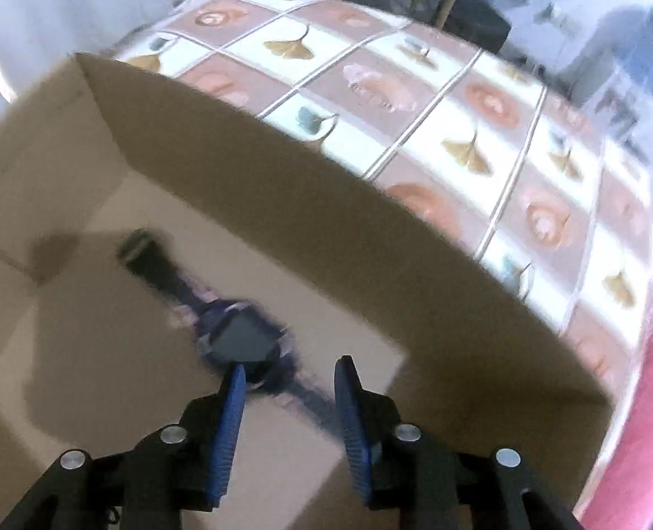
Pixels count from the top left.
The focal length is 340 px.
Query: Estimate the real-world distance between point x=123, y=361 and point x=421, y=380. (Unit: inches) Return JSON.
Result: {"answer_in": 7.2}
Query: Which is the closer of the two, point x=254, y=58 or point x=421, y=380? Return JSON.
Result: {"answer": "point x=421, y=380"}
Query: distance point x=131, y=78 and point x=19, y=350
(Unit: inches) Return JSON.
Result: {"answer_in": 7.6}
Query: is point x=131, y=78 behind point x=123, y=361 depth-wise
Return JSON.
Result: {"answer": false}
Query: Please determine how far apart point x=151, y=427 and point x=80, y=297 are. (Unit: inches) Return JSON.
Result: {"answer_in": 3.8}
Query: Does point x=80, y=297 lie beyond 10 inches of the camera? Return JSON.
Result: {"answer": false}
